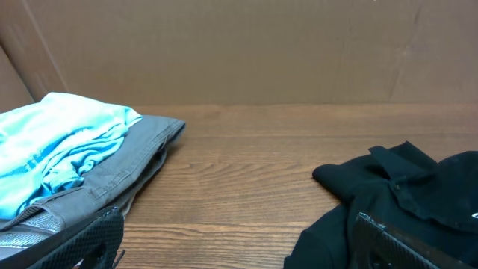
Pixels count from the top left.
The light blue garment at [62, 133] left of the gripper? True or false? True.
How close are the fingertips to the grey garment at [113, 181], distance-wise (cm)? Roughly 23.5 cm.
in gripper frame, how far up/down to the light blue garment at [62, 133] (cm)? 6.0 cm down.
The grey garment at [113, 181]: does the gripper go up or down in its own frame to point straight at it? Down.
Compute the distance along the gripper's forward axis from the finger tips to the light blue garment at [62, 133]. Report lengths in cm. Roughly 20.4 cm.
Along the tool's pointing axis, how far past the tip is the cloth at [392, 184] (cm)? Roughly 18.4 cm.
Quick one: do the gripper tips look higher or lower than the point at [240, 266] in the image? Higher.
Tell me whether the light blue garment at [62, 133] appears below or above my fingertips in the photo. Above.
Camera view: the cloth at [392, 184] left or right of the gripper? Right.
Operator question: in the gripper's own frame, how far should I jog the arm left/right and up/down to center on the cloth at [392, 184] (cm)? 19.9 cm right; 12.3 cm down.
